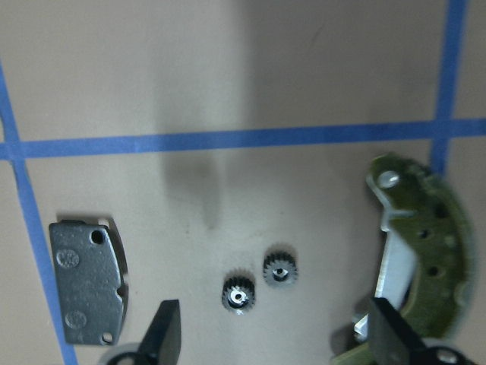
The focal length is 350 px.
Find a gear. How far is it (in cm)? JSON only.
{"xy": [281, 274], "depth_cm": 22.1}
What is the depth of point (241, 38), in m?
0.183
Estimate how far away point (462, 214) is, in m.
0.180
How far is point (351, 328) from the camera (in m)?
0.240
